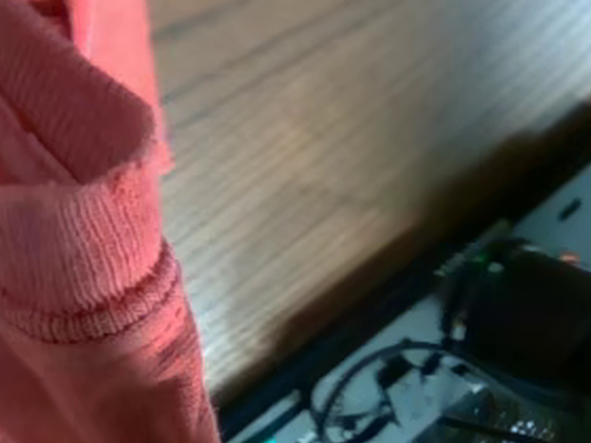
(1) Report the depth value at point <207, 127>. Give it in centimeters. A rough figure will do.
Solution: Approximately 25 centimeters
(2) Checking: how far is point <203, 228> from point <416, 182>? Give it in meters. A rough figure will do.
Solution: Approximately 0.11 meters
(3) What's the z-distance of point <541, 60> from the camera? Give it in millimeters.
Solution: Approximately 337 millimeters
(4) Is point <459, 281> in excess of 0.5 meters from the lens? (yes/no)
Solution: No
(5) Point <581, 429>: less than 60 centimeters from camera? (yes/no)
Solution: Yes
